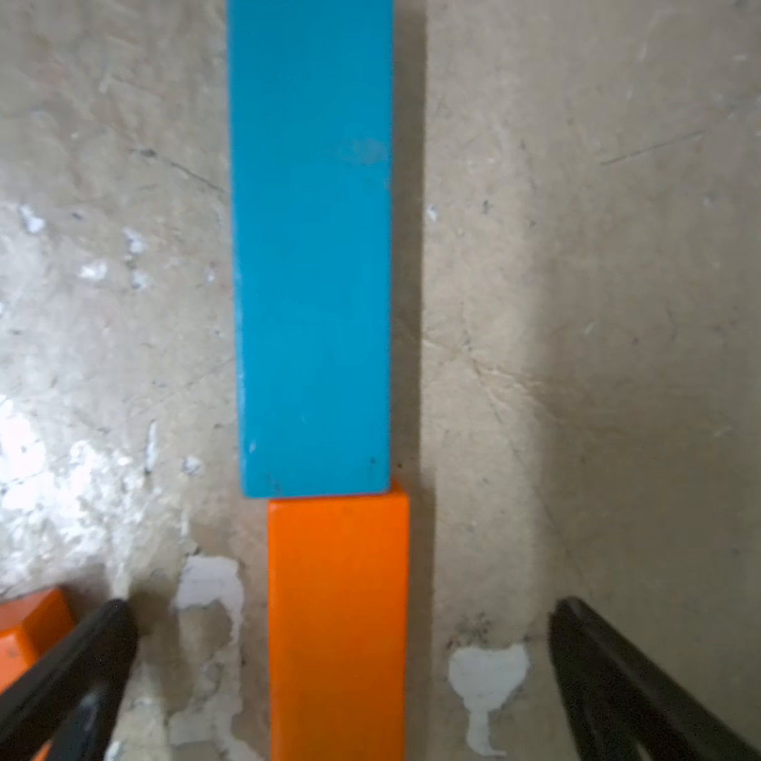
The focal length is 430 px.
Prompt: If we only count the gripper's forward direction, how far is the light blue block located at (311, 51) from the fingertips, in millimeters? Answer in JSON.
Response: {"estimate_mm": 27}

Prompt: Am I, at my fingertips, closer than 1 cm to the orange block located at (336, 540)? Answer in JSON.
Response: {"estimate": false}

